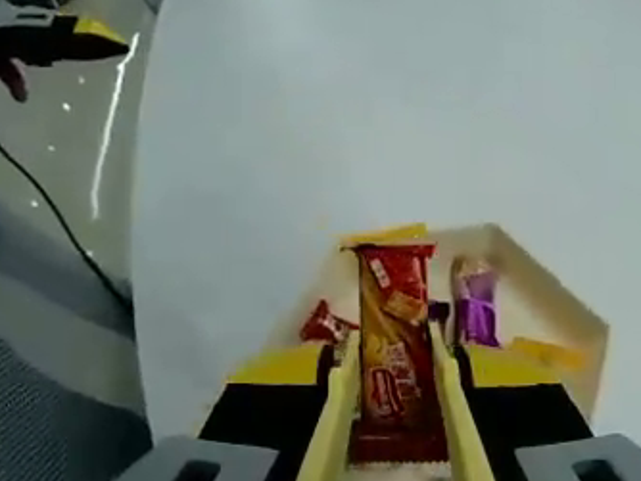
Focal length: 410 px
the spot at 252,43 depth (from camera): 57.0 cm.
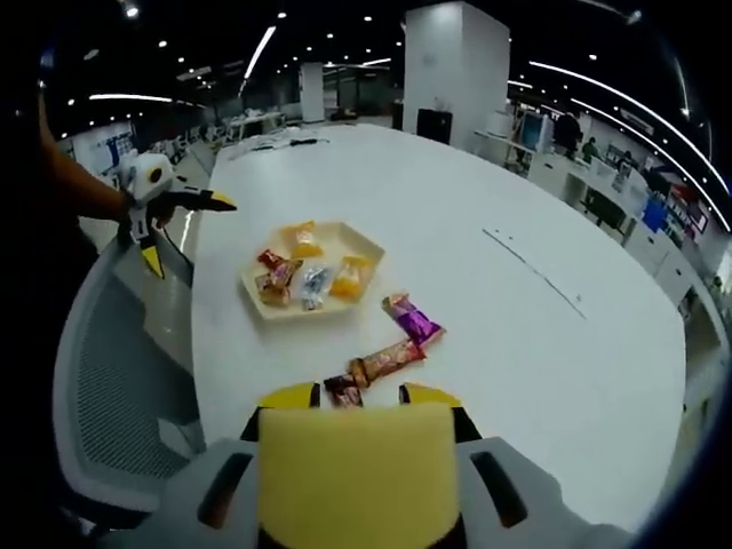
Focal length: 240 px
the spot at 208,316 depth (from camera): 30.6 cm.
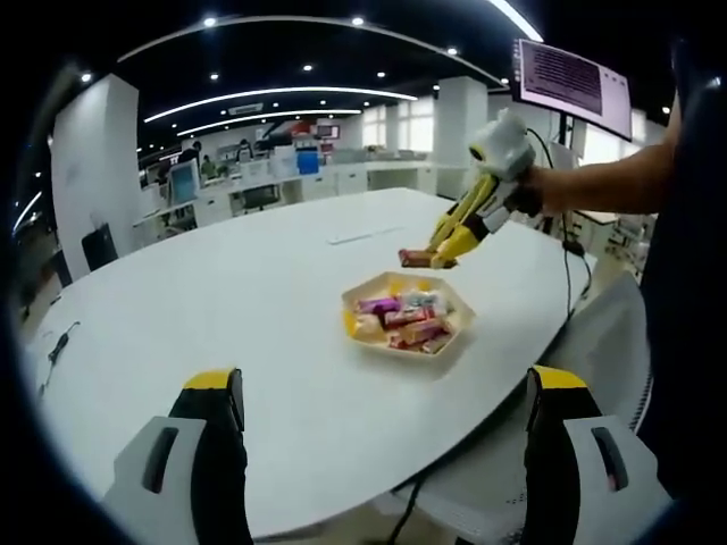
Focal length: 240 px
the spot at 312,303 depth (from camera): 44.1 cm.
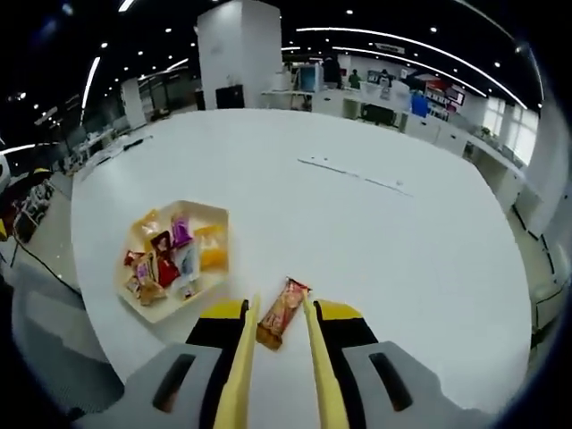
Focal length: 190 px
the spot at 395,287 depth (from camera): 20.8 cm.
